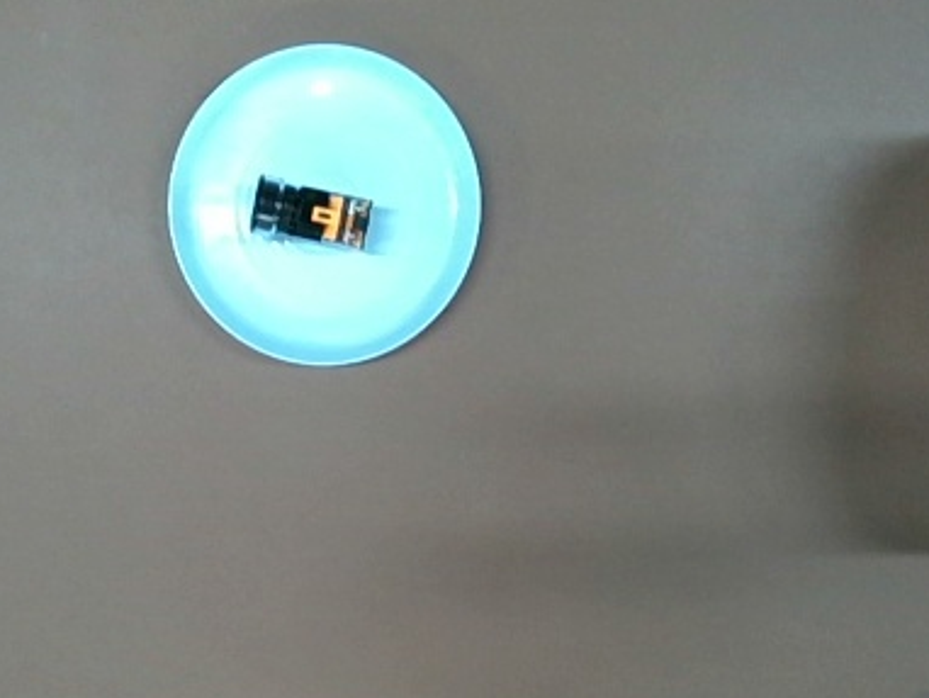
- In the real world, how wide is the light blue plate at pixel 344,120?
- Best guess: 7.3 inches.
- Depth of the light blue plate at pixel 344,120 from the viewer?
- The camera is 22.0 inches from the light blue plate at pixel 344,120.
